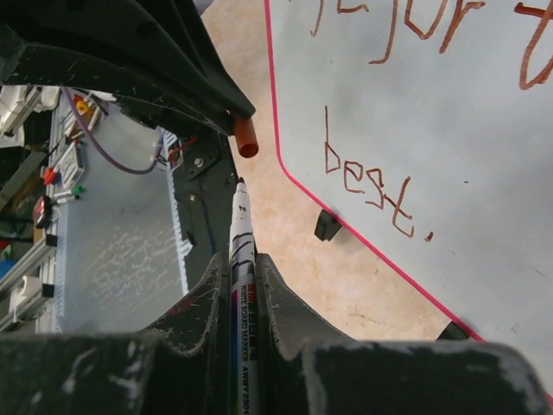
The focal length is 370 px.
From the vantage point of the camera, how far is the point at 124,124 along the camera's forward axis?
2.519ft

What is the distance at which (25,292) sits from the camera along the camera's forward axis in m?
0.799

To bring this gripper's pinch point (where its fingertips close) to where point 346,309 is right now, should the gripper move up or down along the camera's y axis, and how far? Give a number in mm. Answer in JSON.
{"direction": "down", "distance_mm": 76}

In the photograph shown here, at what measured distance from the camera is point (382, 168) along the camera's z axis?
0.278 metres

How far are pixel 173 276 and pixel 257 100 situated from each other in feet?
0.907

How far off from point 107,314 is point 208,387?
63.6 centimetres

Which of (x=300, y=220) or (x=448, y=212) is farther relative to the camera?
(x=300, y=220)

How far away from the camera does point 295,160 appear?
1.265ft

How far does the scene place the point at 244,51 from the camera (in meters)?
0.580

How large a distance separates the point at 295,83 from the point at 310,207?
0.478 feet

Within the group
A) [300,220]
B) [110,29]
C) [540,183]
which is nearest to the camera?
[110,29]

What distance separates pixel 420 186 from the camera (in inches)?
9.98

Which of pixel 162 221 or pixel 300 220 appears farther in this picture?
pixel 162 221

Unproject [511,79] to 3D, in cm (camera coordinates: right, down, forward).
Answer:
(10.7, -5.8, 17.5)

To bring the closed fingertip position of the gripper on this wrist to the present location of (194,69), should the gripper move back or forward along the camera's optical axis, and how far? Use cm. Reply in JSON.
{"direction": "forward", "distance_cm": 2.3}

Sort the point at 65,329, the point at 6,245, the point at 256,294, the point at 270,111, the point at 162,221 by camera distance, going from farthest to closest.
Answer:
the point at 6,245 > the point at 65,329 > the point at 162,221 > the point at 270,111 > the point at 256,294

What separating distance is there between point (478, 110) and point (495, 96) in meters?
0.012

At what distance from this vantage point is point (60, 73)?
0.138 m

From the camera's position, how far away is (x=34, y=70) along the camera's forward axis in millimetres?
128

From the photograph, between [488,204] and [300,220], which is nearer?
[488,204]

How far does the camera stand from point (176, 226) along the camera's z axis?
21.77 inches

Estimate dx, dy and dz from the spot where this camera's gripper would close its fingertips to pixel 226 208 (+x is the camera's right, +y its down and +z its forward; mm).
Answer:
(-55, -20, 351)

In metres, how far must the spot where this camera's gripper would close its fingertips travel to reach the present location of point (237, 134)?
0.081

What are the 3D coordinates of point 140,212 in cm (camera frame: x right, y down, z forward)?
(-23.3, 0.8, 62.7)

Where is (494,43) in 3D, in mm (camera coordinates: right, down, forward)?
(99, -75, 175)

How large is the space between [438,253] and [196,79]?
0.199 meters

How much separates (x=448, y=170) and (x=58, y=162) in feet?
3.074
